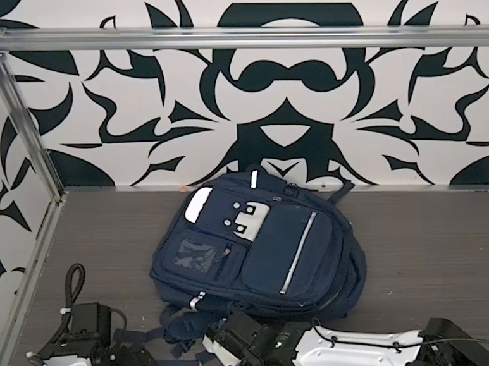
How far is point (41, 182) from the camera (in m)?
1.228
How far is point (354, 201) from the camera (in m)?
1.247
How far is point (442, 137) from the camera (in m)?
1.201
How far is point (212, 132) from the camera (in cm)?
115.3
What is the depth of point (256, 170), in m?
1.186
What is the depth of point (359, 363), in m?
0.575
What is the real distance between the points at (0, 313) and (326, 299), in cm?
69.4
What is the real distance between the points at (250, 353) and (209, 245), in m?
0.412
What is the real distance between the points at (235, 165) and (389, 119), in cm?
39.6
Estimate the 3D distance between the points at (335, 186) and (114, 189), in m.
0.593
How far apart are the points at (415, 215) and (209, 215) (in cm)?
54.0
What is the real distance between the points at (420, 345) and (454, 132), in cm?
79.0
